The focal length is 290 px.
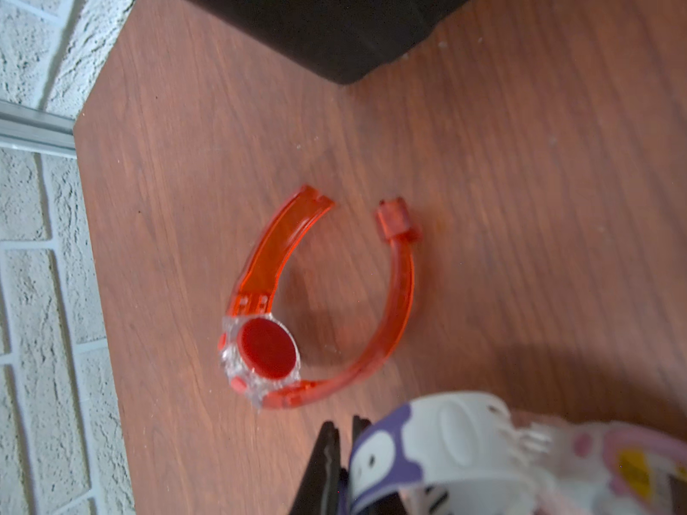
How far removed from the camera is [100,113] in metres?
0.32

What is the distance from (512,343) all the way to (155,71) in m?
0.30

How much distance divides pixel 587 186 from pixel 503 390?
64 millimetres

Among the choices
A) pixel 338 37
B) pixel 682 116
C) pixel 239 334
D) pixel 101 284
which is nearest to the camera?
pixel 682 116

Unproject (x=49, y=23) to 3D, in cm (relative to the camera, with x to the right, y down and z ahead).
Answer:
(-29.3, -21.9, 29.7)

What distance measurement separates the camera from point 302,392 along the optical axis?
12.3 cm

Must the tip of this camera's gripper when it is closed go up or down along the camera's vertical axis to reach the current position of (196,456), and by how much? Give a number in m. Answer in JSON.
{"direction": "down", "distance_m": 0.099}

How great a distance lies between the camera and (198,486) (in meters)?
0.23

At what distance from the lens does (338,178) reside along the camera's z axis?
5.10 inches

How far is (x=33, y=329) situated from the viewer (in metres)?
0.32

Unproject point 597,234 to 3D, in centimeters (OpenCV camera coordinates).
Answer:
(7.1, -0.6, 7.8)

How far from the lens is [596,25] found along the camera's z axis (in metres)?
0.08

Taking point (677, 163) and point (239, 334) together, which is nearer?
point (677, 163)

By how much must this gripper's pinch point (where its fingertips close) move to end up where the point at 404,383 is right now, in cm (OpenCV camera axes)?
(2.3, -0.4, 2.2)

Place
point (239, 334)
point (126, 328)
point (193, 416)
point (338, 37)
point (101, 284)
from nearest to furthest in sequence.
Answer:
point (338, 37) → point (239, 334) → point (193, 416) → point (126, 328) → point (101, 284)

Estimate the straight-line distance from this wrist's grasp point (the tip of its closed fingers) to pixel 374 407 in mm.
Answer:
35

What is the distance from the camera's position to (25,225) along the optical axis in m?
0.34

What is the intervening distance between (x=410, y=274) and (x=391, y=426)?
5.3 centimetres

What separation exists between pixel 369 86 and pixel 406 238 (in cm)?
6.1

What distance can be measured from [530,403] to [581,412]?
0.042 ft

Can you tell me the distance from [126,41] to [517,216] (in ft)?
1.16

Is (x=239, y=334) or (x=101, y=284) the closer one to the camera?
(x=239, y=334)

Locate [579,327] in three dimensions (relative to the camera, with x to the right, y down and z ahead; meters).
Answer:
(0.068, 0.019, 0.081)

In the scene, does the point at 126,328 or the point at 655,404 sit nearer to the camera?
the point at 655,404

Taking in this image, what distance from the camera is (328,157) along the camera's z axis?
133 millimetres

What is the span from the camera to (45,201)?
35.9cm

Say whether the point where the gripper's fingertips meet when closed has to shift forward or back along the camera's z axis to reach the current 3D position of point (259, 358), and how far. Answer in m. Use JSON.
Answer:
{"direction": "forward", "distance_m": 0.032}
